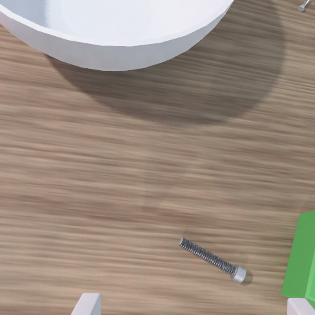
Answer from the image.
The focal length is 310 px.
1. The surface at (135, 243) and the surface at (133, 90): which one is nearer to the camera?
the surface at (135, 243)
2. Depth-wise, which is further back, the bolt at pixel (215, 260) or the surface at (172, 147)?
the surface at (172, 147)
3. Can you tell how far the surface at (151, 232) is from the camera?
18.3 centimetres
4. Please report the distance between the lens and the surface at (58, 151).
19.2 centimetres
5. How far does the camera sit from the surface at (174, 36)?
15.4 centimetres
